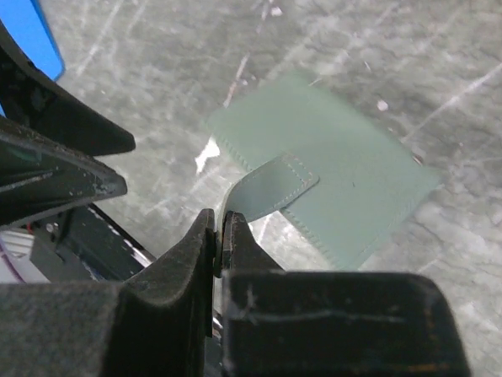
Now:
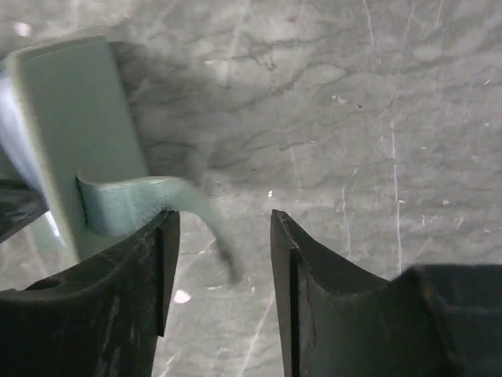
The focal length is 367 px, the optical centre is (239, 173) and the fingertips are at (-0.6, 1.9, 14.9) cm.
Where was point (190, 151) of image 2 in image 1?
[436, 242]
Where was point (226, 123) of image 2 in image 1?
[477, 243]
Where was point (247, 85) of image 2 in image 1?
out of view
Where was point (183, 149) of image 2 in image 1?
[431, 238]
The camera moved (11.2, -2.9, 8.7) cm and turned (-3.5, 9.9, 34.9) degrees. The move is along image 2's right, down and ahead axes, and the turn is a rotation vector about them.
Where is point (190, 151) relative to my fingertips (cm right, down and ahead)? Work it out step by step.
Match in image 1: (436, 242)
Lens distortion: small
Corrected for the turn = (436, 242) rotated by (3.5, -9.9, -34.9) degrees = (361, 119)
Disparity in x = 361 − 190 = 171 px
Pixels from centre = 361 − 239 = 122 px
Depth = (focal length × move right − pixels from centre × move ahead) / disparity = (367 × 11.2 − 122 × 8.7) / 171 = (4110.4 − 1061.4) / 171 = 3049 / 171 = 17.8 cm
Right of the camera = (x − centre x) × depth / focal length = (190 − 239) × 17.8 / 367 = -2.4 cm
Down from the camera = (y − centre y) × depth / focal length = (151 − 173) × 17.8 / 367 = -1.1 cm
Offset = (right, down, depth) − fingertips = (-2.4, -1.1, 17.8) − (-0.6, 1.9, 14.9) = (-1.8, -3.0, 2.9) cm
Between the fingers? no
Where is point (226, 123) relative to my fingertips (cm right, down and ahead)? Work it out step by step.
Match in image 1: (477, 243)
Lens distortion: small
Corrected for the turn = (477, 243) rotated by (3.5, -9.9, -34.9) degrees = (390, 99)
Disparity in x = 390 − 226 = 164 px
Pixels from centre = 390 − 239 = 151 px
Depth = (focal length × move right − pixels from centre × move ahead) / disparity = (367 × 11.2 − 151 × 8.7) / 164 = (4110.4 − 1313.7) / 164 = 2796.7 / 164 = 17.1 cm
Right of the camera = (x − centre x) × depth / focal length = (226 − 239) × 17.1 / 367 = -0.6 cm
Down from the camera = (y − centre y) × depth / focal length = (123 − 173) × 17.1 / 367 = -2.3 cm
Offset = (right, down, depth) − fingertips = (-0.6, -2.3, 17.1) − (-0.6, 1.9, 14.9) = (0.0, -4.2, 2.2) cm
Between the fingers? no
